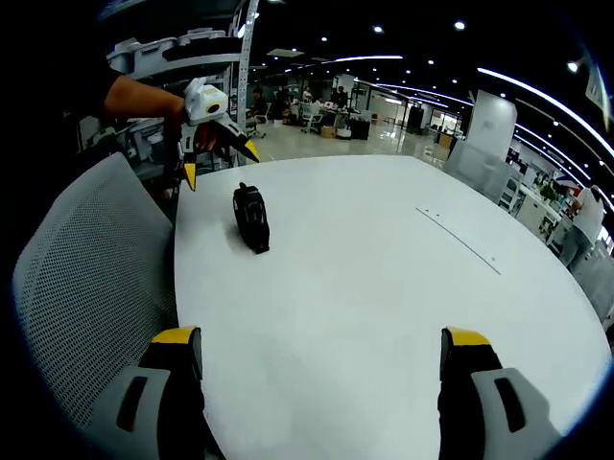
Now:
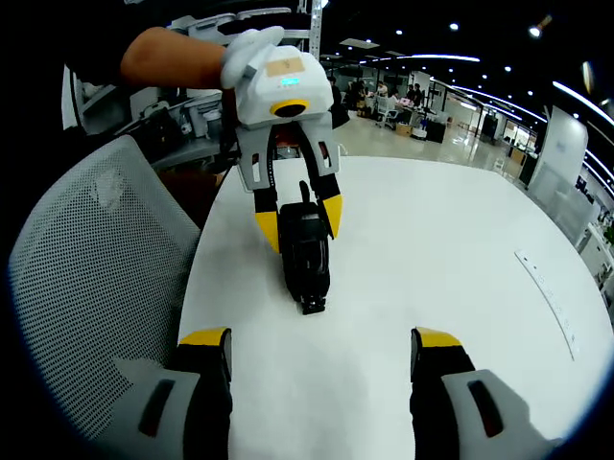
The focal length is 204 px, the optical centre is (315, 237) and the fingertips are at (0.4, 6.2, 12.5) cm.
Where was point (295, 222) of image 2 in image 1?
[244, 195]
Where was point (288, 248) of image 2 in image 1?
[243, 214]
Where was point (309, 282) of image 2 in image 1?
[257, 232]
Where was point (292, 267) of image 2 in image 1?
[246, 224]
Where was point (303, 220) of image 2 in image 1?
[248, 194]
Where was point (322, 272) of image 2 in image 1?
[264, 223]
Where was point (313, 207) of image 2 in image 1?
[252, 188]
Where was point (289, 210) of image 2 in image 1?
[238, 191]
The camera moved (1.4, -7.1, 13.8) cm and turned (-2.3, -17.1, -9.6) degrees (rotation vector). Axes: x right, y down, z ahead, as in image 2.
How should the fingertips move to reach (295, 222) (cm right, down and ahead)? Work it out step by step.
In image 1: (244, 195)
Lens distortion: too large to triangulate
Estimated depth ~ 18.6 cm
Right of the camera = (x - centre x) * depth / focal length = (295 - 315) * 18.6 / 204 = -1.8 cm
Down from the camera = (y - centre y) * depth / focal length = (222 - 237) * 18.6 / 204 = -1.4 cm
Offset = (right, down, depth) - fingertips = (-1.8, -1.4, 18.6) - (0.4, 6.2, 12.5) = (-2.2, -7.6, 6.1) cm
Would the fingertips close on that exact spot? no
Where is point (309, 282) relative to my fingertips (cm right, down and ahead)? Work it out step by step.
In image 1: (257, 232)
Lens distortion: small
Without the rotation = (257, 232) rotated by (2.3, 17.1, 9.6) degrees = (321, 220)
Parallax in y = 220 - 282 = -62 px
Pixels from centre = 220 - 237 = -17 px
Depth = (focal length * move down - pixels from centre * move ahead) / parallax = (204 * (-7.1) - (-17) * 13.8) / (-62) = (-1448.4 - (-234.6)) / (-62) = -1213.8 / (-62) = 19.6 cm
Right of the camera ~ -0.6 cm
Down from the camera ~ 4.5 cm
Offset = (right, down, depth) - fingertips = (-0.6, 4.5, 19.6) - (0.4, 6.2, 12.5) = (-1.0, -1.7, 7.1) cm
Would the fingertips close on that exact spot? no
